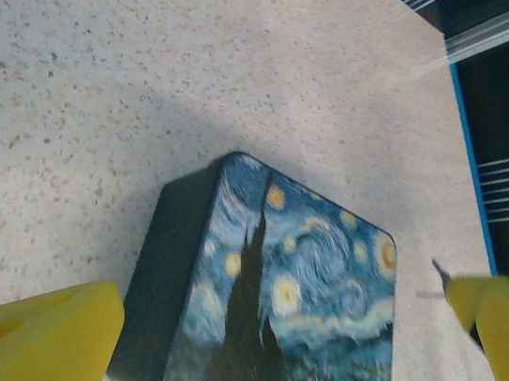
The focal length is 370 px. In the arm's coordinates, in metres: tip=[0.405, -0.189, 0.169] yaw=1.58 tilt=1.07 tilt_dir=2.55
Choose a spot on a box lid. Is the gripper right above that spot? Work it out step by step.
Box lid: pixel (293, 290)
Where the gripper would land: (89, 296)
Offset right in the picture ≈ 0.083 m
Offset up in the picture ≈ 0.005 m
Picture right, in the arm's axes = (cos(yaw), sin(yaw)) = (cos(1.58), sin(1.58)) = (-0.009, 1.000)
Picture up, in the arm's axes = (-sin(yaw), cos(yaw)) = (-1.000, -0.009)
Move = offset right × picture right + offset up × picture up = 0.083 × (-0.009, 1.000) + 0.005 × (-1.000, -0.009) = (-0.006, 0.083) m
New position = tip + move = (0.405, -0.189) + (-0.006, 0.083) = (0.399, -0.106) m
Length of the move = √((-0.006)² + 0.083²) = 0.083 m
Lined up (within 0.02 m)? 0.083 ≥ 0.02, so no
